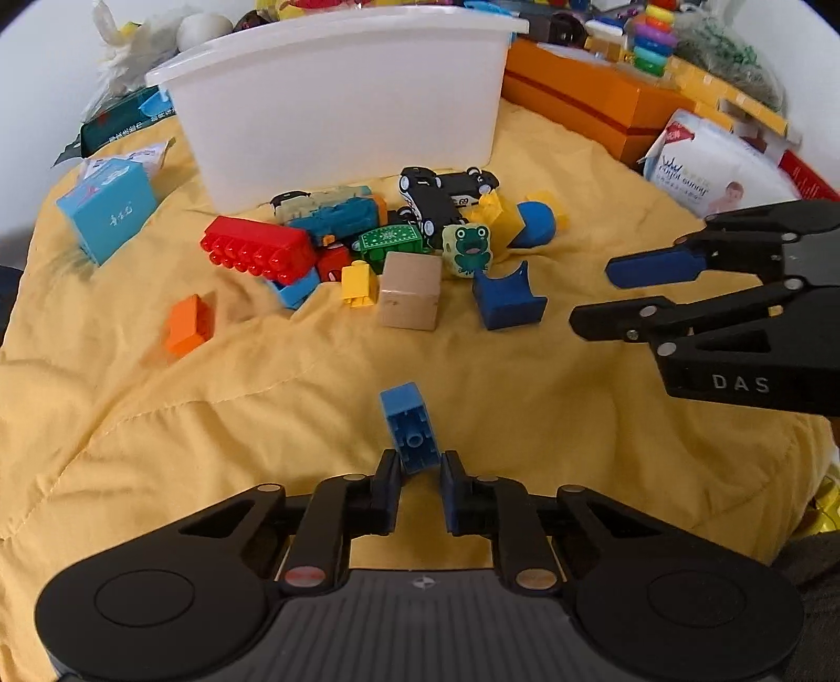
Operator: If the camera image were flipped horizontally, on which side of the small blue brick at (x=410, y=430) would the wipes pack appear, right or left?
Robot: left
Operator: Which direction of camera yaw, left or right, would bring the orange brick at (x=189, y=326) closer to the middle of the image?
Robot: left
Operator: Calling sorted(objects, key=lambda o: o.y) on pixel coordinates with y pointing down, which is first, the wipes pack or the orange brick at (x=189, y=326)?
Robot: the wipes pack
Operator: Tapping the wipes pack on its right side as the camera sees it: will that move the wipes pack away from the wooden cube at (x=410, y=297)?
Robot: no
